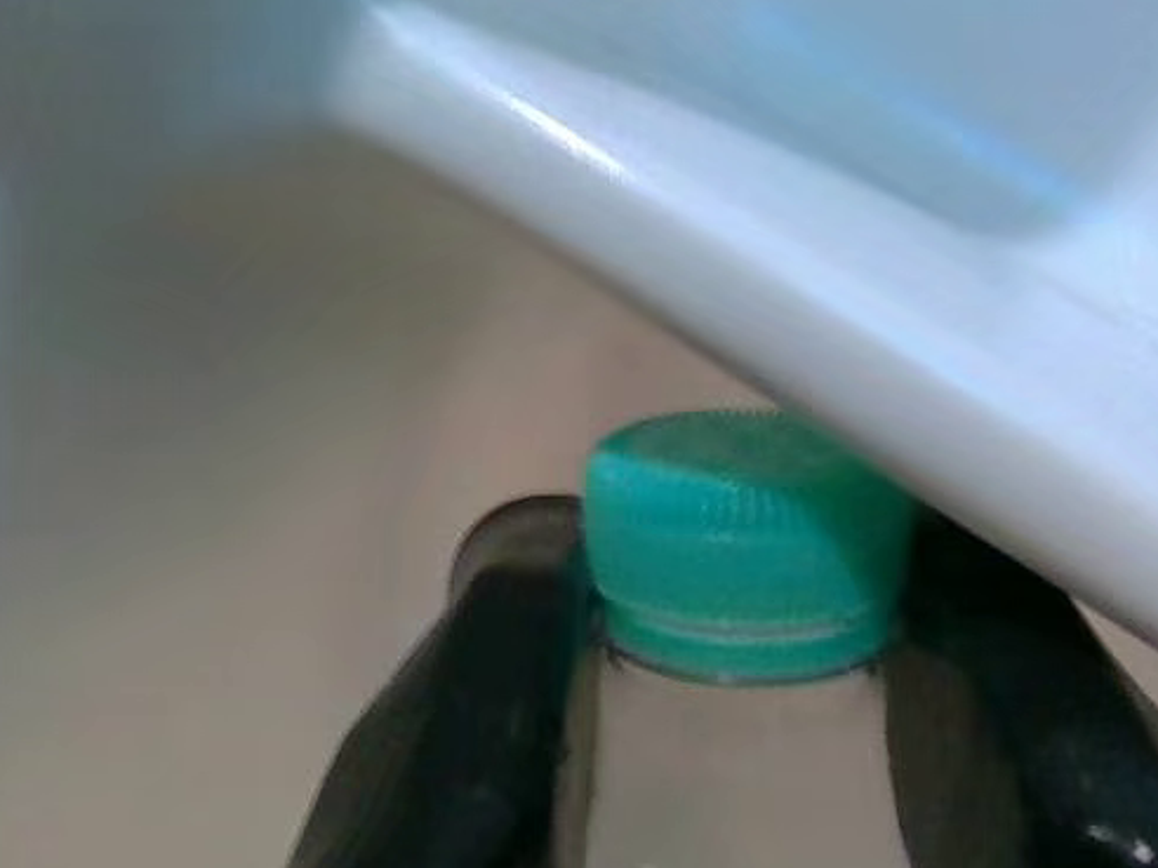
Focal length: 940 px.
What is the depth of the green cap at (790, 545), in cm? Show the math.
Real size ≈ 2.6 cm
Edges: (584, 545), (907, 545)
Size in the image = 907 − 584 = 323 px
Depth = focal length × real size ÷ size in the image = 940 × 2.6 ÷ 323 = 7.6 cm
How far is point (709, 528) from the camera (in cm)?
7.2
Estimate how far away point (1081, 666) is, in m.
0.062
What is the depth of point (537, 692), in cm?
6.4
